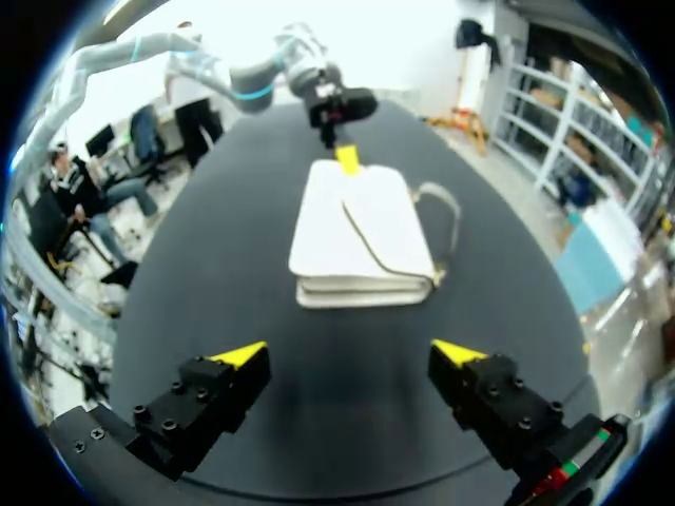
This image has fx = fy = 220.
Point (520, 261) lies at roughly 27.4 cm from the camera.
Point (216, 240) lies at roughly 28.3 cm from the camera.
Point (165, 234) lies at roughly 29.3 cm from the camera.
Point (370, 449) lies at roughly 14.2 cm from the camera.
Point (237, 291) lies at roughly 23.5 cm from the camera.
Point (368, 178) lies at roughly 27.9 cm from the camera.
